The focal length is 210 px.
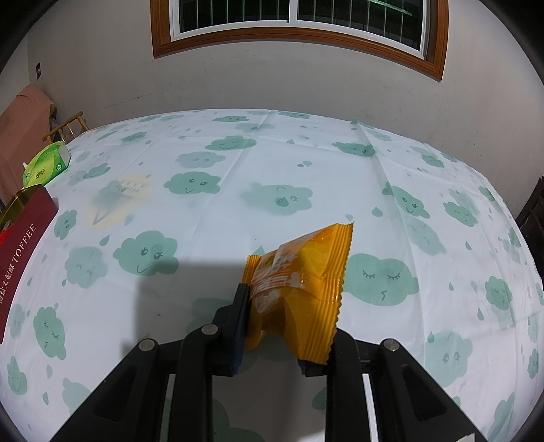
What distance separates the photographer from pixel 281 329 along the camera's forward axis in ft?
0.259

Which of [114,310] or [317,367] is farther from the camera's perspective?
[114,310]

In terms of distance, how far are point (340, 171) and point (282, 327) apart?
202 mm

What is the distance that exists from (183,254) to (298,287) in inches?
4.14

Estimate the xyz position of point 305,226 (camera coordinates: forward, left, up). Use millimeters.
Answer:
(169, -31, 7)

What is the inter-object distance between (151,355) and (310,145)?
0.291 meters

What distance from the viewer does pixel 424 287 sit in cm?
12.9

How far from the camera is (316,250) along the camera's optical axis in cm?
8.5

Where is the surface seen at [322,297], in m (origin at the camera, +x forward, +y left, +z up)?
(0.073, -0.020, -0.023)

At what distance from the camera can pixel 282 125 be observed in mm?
315

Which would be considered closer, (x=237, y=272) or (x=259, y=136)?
(x=237, y=272)

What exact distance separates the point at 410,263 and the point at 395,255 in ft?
0.051

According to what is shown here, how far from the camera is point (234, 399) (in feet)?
0.286

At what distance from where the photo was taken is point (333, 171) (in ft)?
0.739

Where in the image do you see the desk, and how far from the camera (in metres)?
[306,163], 0.234 metres

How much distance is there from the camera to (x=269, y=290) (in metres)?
0.084

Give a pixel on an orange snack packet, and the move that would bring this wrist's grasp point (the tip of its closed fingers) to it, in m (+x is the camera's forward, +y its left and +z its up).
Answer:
(306, 272), offset (-0.049, -0.014, 0.022)

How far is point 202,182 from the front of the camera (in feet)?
0.682
